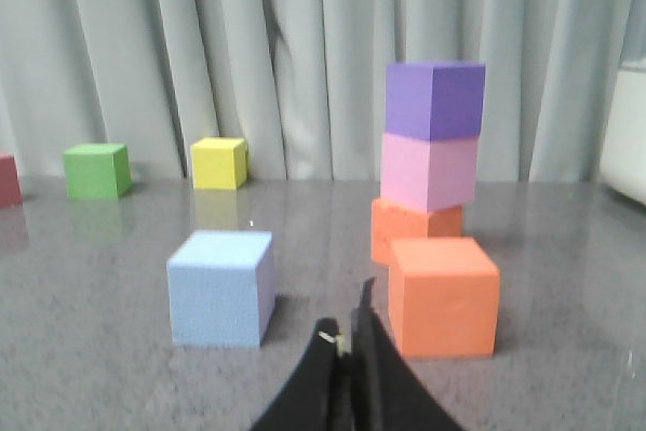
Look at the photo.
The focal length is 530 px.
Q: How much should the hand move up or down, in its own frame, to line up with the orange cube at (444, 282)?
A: Down: 0.090 m.
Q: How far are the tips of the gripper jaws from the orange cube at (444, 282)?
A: Around 0.230 m.
